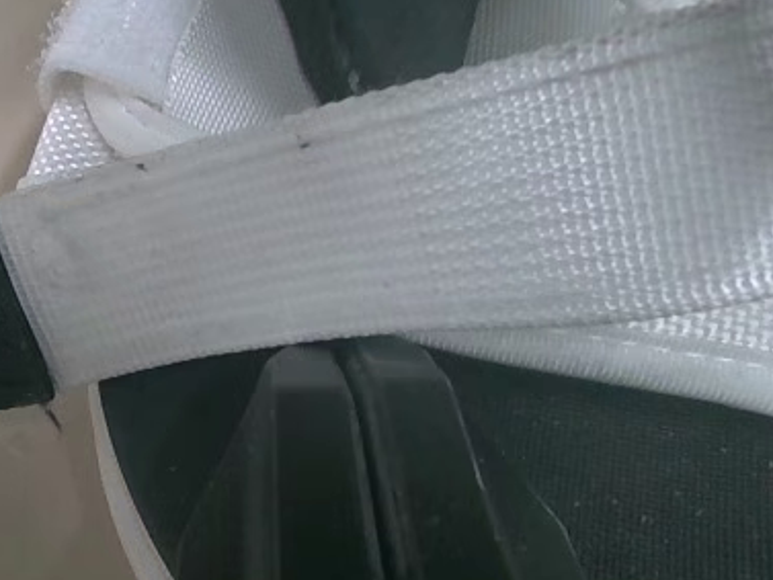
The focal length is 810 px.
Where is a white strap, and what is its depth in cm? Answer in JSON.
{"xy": [640, 173], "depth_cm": 7.7}
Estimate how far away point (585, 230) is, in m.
0.08
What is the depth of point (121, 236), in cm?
8.9
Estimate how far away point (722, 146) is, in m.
0.08
